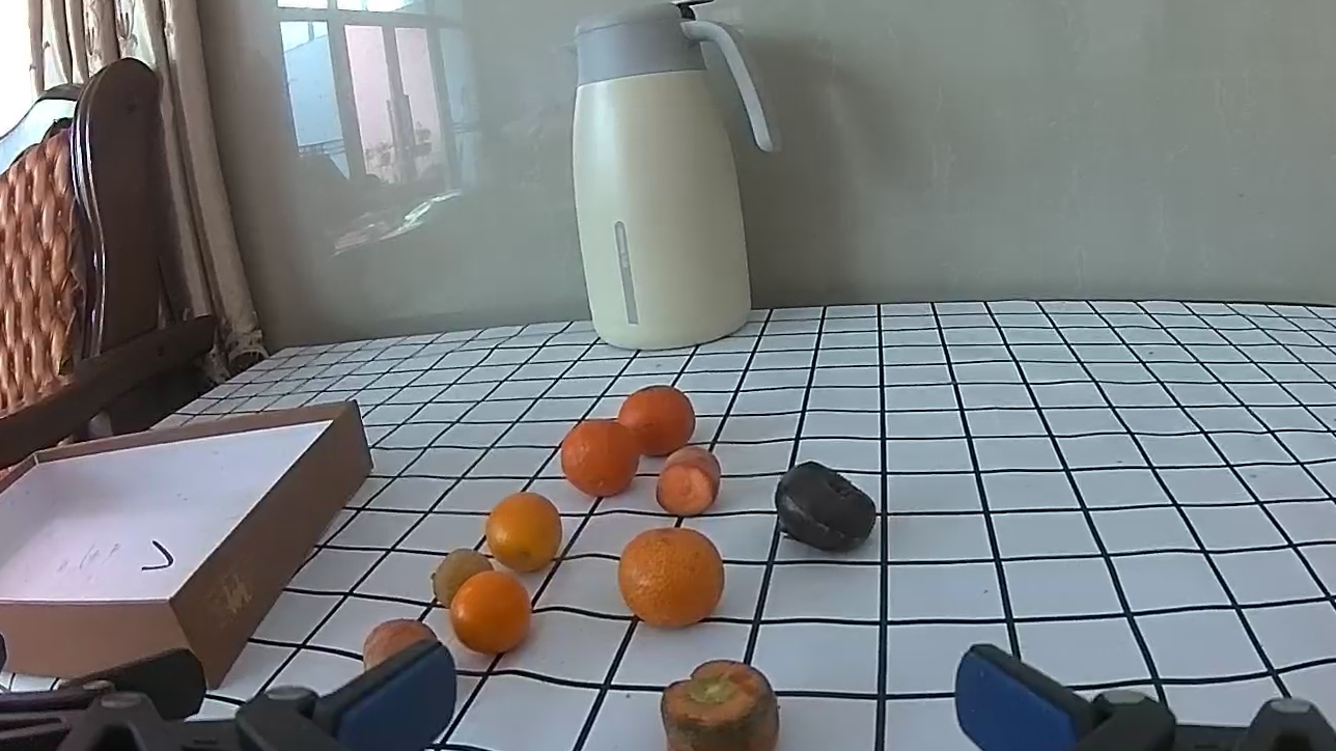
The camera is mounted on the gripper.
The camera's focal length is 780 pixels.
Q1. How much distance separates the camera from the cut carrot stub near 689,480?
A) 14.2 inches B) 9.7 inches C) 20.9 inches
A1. A)

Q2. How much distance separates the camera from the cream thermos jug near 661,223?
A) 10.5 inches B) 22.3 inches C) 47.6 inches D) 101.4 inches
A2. B)

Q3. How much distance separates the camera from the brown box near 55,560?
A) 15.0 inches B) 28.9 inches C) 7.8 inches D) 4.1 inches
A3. A)

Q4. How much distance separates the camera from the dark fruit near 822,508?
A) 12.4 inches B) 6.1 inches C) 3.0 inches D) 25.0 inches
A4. A)

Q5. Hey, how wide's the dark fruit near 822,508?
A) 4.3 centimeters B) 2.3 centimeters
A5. A)

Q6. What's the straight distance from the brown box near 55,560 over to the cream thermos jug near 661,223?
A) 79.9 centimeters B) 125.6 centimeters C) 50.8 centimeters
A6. C)

